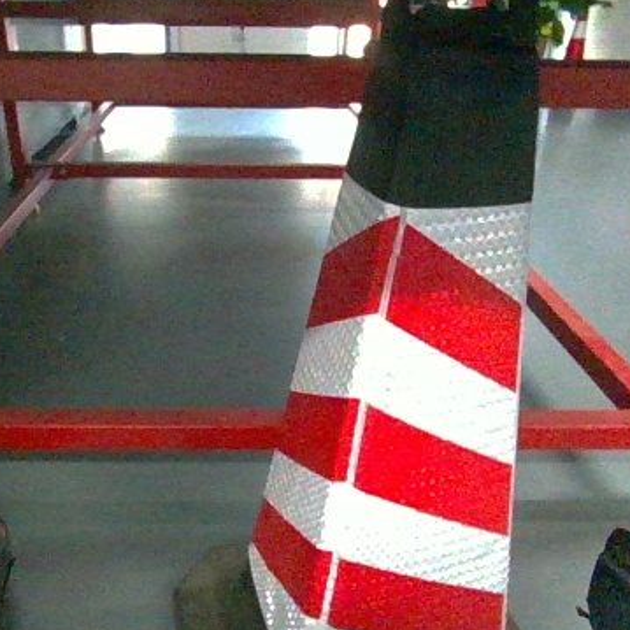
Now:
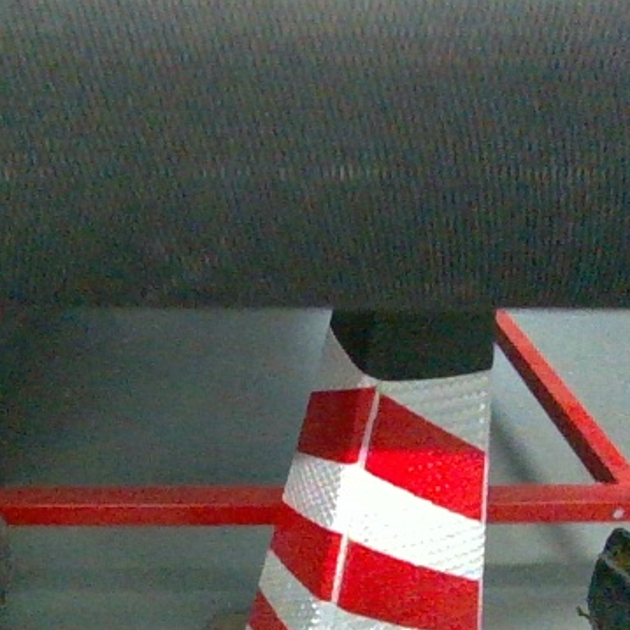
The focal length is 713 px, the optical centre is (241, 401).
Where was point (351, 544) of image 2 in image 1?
[370, 411]
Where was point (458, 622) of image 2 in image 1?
[488, 513]
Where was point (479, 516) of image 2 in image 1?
[514, 387]
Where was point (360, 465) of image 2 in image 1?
[382, 315]
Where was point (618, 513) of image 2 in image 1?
out of view
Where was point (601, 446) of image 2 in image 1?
[627, 376]
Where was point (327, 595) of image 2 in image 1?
[342, 475]
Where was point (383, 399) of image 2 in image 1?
[408, 232]
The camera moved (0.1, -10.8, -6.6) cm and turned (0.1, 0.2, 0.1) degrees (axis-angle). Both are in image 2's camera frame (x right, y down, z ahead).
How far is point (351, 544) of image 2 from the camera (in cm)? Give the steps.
Same point in image 1: (370, 411)
Lens distortion: small
Without the rotation = (370, 411) rotated by (-0.1, -0.2, -0.1) degrees = (367, 412)
Parallax in y = 412 - 544 = -132 px
Pixels from centre = 412 - 401 = 11 px
Depth = (focal length * move down - pixels from centre * move ahead) / parallax = (713 * (-10.8) - 11 * (-6.6)) / (-132) = (-7700.4 - (-72.6)) / (-132) = -7627.8 / (-132) = 57.8 cm
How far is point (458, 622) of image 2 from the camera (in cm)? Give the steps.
Same point in image 1: (488, 513)
Lens distortion: small
Without the rotation = (488, 513) rotated by (-0.1, -0.2, -0.1) degrees = (485, 514)
Parallax in y = 514 - 622 = -108 px
Pixels from centre = 514 - 401 = 113 px
Depth = (focal length * move down - pixels from centre * move ahead) / parallax = (713 * (-10.8) - 113 * (-6.6)) / (-108) = (-7700.4 - (-745.8)) / (-108) = -6954.6 / (-108) = 64.4 cm
